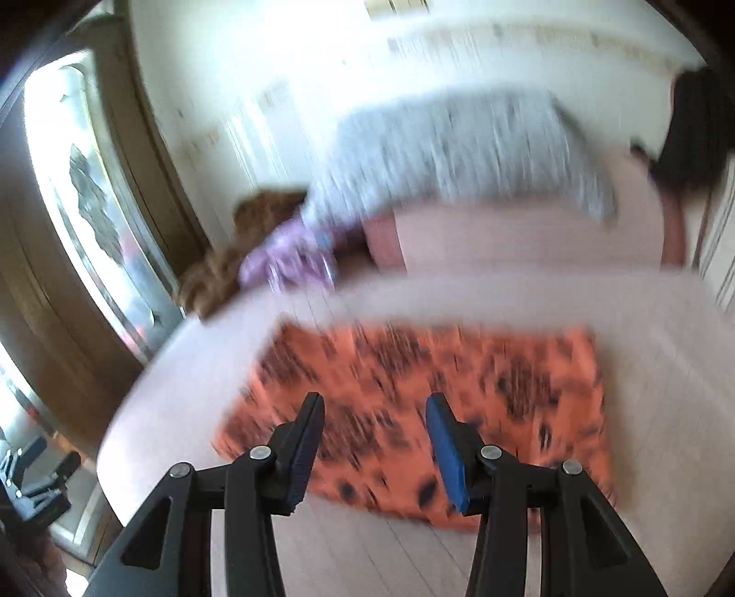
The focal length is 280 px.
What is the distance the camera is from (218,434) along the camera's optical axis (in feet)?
1.097

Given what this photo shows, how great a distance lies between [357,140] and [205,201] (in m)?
0.893

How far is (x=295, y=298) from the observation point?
2.030ft

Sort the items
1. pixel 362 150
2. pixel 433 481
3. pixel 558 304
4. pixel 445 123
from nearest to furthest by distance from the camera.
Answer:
pixel 433 481, pixel 558 304, pixel 445 123, pixel 362 150

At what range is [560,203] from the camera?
42.5 cm

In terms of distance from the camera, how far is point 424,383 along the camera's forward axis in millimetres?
324

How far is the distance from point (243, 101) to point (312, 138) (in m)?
0.341

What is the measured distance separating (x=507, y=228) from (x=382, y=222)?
273 mm

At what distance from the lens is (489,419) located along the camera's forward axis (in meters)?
0.260

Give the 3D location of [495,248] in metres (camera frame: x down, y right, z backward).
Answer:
(-0.155, 0.256, -0.538)

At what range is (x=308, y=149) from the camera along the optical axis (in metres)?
0.811

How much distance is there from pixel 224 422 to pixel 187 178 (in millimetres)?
1149

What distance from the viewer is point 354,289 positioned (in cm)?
59.2

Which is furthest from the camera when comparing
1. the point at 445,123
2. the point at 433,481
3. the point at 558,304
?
the point at 445,123

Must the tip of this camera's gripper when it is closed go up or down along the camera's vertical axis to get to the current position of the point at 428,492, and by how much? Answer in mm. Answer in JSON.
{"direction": "down", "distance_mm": 114}

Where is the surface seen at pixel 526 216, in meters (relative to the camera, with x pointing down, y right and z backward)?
(-0.211, 0.301, -0.471)

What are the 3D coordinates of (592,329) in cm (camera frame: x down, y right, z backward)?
(1.0, 34.2, -34.4)

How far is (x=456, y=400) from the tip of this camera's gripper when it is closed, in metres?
0.193

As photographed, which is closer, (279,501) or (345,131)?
(279,501)

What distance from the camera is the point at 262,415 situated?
0.335 m

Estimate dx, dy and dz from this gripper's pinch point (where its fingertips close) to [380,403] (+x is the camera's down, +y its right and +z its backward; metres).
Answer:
(0.056, 0.007, -0.186)

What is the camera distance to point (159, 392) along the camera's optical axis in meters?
0.498

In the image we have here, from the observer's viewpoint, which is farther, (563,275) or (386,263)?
(386,263)

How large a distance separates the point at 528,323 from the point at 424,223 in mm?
304

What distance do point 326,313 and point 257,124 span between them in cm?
80.6

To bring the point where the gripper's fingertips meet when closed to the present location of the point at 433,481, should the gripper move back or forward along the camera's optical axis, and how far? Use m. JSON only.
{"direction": "forward", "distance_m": 0.095}

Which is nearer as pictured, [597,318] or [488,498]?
[488,498]
